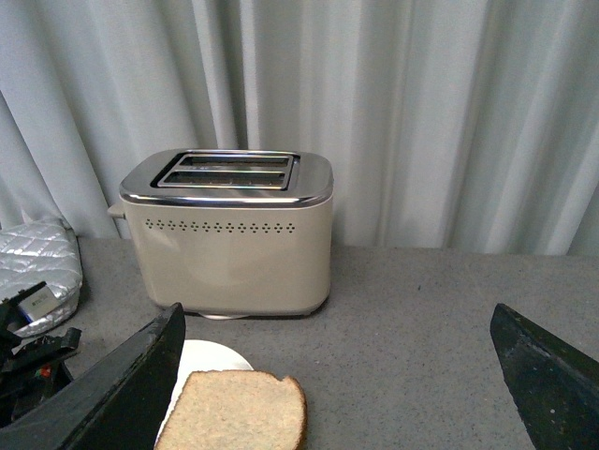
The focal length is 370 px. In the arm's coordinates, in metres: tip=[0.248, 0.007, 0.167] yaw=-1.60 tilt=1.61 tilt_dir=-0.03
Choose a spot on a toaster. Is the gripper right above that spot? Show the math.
Toaster: pixel (228, 229)
Spot straight below the gripper: below the picture
Gap right in the picture ~ -0.091 m
Gap up in the picture ~ 0.286 m
Picture right, in the arm's axes = (cos(yaw), sin(yaw)) = (cos(-1.60), sin(-1.60)) = (-0.029, -1.000)
Picture up, in the arm's axes = (-sin(yaw), cos(yaw)) = (1.000, -0.029)
Move = gap right * picture right + gap up * picture up = -0.091 * (-0.029, -1.000) + 0.286 * (1.000, -0.029) = (0.289, 0.083) m
Target = tip + move = (0.248, 0.007) + (0.289, 0.083) = (0.537, 0.090) m
Length of the move = sqrt(0.289**2 + 0.083**2) = 0.301 m
Lined up (within 0.02 m)? 0.301 >= 0.02, so no
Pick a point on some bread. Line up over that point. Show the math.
Bread: pixel (234, 412)
Spot straight below the gripper: below the picture
Gap right in the picture ~ -0.077 m
Gap up in the picture ~ 0.152 m
Picture right, in the arm's axes = (cos(yaw), sin(yaw)) = (cos(-1.60), sin(-1.60)) = (-0.029, -1.000)
Picture up, in the arm's axes = (-sin(yaw), cos(yaw)) = (1.000, -0.029)
Move = gap right * picture right + gap up * picture up = -0.077 * (-0.029, -1.000) + 0.152 * (1.000, -0.029) = (0.154, 0.073) m
Target = tip + move = (0.248, 0.007) + (0.154, 0.073) = (0.402, 0.080) m
Length of the move = sqrt(0.154**2 + 0.073**2) = 0.170 m
Lined up before moving (within 0.02 m)? 0.170 >= 0.02, so no
